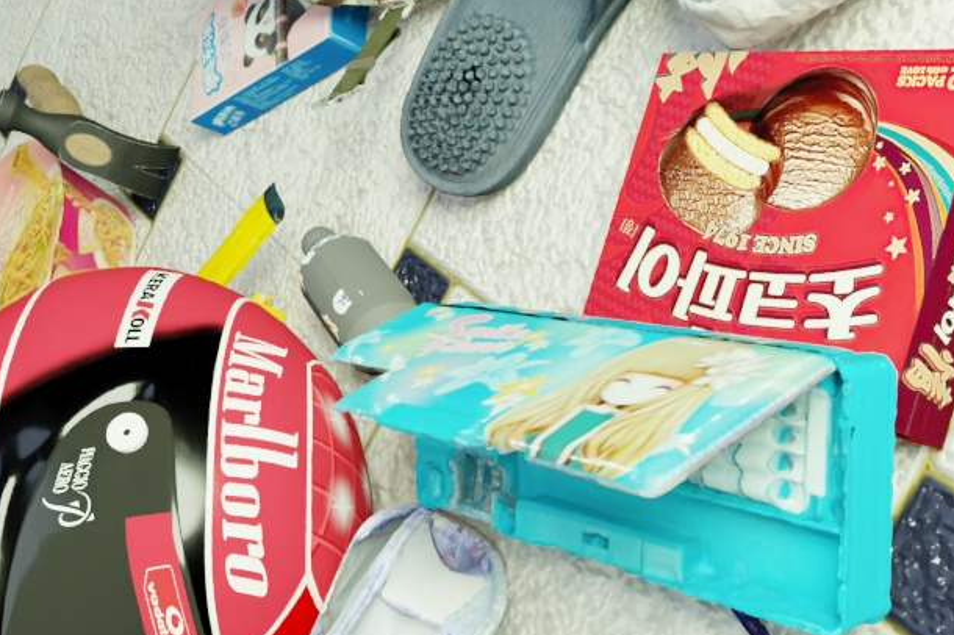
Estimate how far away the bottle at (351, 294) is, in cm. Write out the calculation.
Edge pixels: (312, 228), (379, 325)
Physical span ≈ 6.2 cm
Span in the image = √((379 - 312)² + (325 - 228)²) = 118 px
Focal length ≈ 1440 px
Distance from the camera = focal length · physical span / span in the image = 1440 · 6.2 / 118 = 75.7 cm
